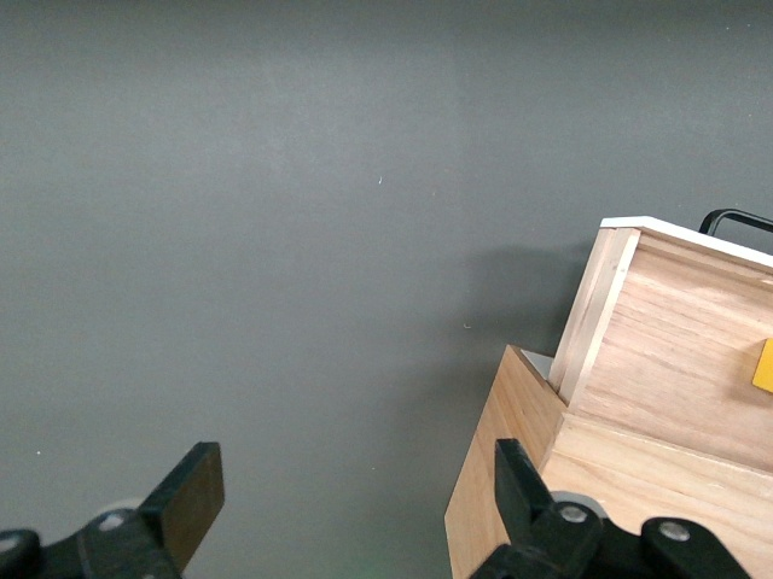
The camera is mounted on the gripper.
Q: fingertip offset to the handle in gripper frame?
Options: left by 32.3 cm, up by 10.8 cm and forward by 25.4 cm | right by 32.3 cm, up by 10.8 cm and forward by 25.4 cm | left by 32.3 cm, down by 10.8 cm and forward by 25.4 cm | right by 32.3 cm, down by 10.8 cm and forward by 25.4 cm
right by 32.3 cm, up by 10.8 cm and forward by 25.4 cm

